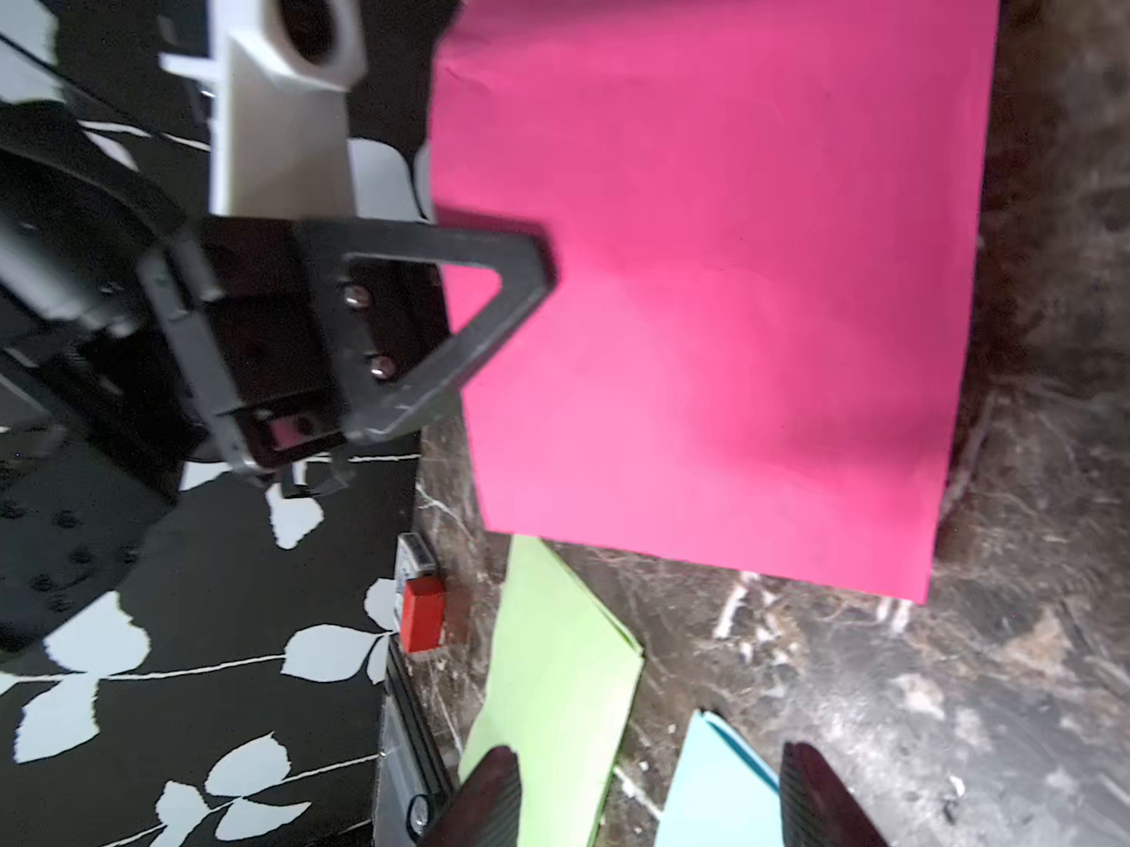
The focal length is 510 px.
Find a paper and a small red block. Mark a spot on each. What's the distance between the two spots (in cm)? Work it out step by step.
Paper: pixel (566, 654), depth ≈ 29.9 cm
Small red block: pixel (423, 599), depth ≈ 45.9 cm
Gap in the image plane ≈ 15.1 cm
Depth gap = 45.9 - 29.9 = 16.0 cm
Straight-line distance = sqrt(gap in the image plane^2 + depth gap^2) = sqrt(15.1^2 + 16.0^2) = 22.0 cm
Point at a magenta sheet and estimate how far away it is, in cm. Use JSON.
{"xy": [734, 150], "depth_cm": 12.6}
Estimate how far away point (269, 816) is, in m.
0.619
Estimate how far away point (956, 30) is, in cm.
11.2
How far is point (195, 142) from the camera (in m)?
0.401
